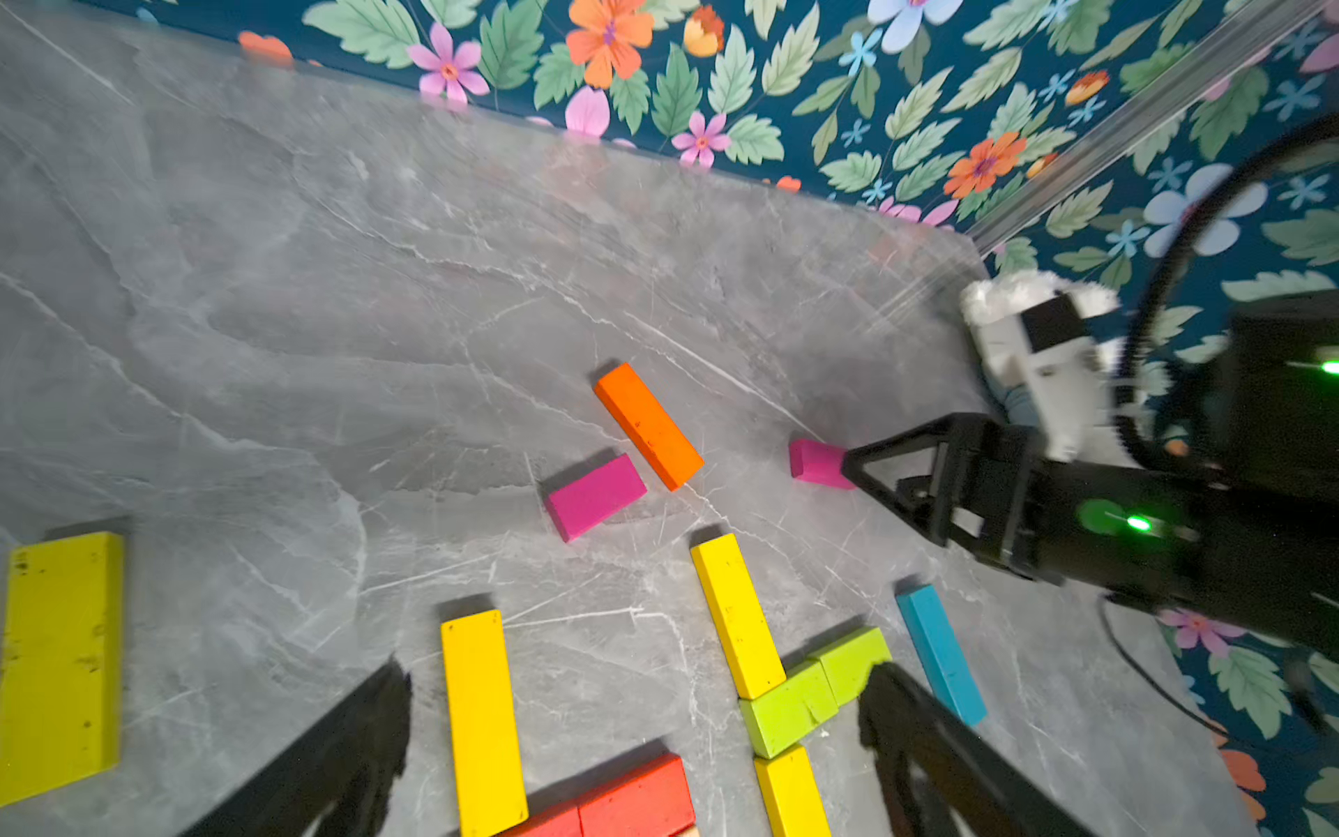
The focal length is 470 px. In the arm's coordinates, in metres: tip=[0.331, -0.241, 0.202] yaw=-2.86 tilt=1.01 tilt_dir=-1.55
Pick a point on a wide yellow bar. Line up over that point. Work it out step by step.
Wide yellow bar: pixel (718, 559)
Where the gripper would land: (512, 688)
Gap right in the picture ≈ 0.121 m
Gap up in the picture ≈ 0.069 m
Picture right, in the arm's axes = (cos(yaw), sin(yaw)) = (cos(-2.86), sin(-2.86)) = (-0.961, -0.278)
Picture up, in the arm's axes = (-sin(yaw), cos(yaw)) = (0.278, -0.961)
Move = gap right × picture right + gap up × picture up = 0.121 × (-0.961, -0.278) + 0.069 × (0.278, -0.961) = (-0.097, -0.100) m
Goal = tip + move = (0.331, -0.241) + (-0.097, -0.100) = (0.234, -0.341) m
Distance to move = √((-0.097)² + (-0.100)²) = 0.139 m
Already lined up (within 0.02 m)? 0.139 ≥ 0.02, so no
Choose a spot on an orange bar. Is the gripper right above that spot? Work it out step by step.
Orange bar: pixel (630, 402)
Where the gripper would land: (512, 688)
Gap right in the picture ≈ 0.056 m
Gap up in the picture ≈ 0.165 m
Picture right, in the arm's axes = (cos(yaw), sin(yaw)) = (cos(-2.86), sin(-2.86)) = (-0.961, -0.278)
Picture up, in the arm's axes = (-sin(yaw), cos(yaw)) = (0.278, -0.961)
Move = gap right × picture right + gap up × picture up = 0.056 × (-0.961, -0.278) + 0.165 × (0.278, -0.961) = (-0.008, -0.174) m
Goal = tip + move = (0.331, -0.241) + (-0.008, -0.174) = (0.323, -0.415) m
Distance to move = √((-0.008)² + (-0.174)²) = 0.174 m
Lined up (within 0.02 m)? 0.174 ≥ 0.02, so no
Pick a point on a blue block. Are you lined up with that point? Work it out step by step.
Blue block: pixel (923, 608)
Where the gripper would land: (512, 688)
Gap right in the picture ≈ 0.296 m
Gap up in the picture ≈ 0.050 m
Picture right, in the arm's axes = (cos(yaw), sin(yaw)) = (cos(-2.86), sin(-2.86)) = (-0.961, -0.278)
Picture up, in the arm's axes = (-sin(yaw), cos(yaw)) = (0.278, -0.961)
Move = gap right × picture right + gap up × picture up = 0.296 × (-0.961, -0.278) + 0.050 × (0.278, -0.961) = (-0.271, -0.130) m
Goal = tip + move = (0.331, -0.241) + (-0.271, -0.130) = (0.060, -0.371) m
Distance to move = √((-0.271)² + (-0.130)²) = 0.301 m
Lined up (within 0.02 m)? 0.301 ≥ 0.02, so no
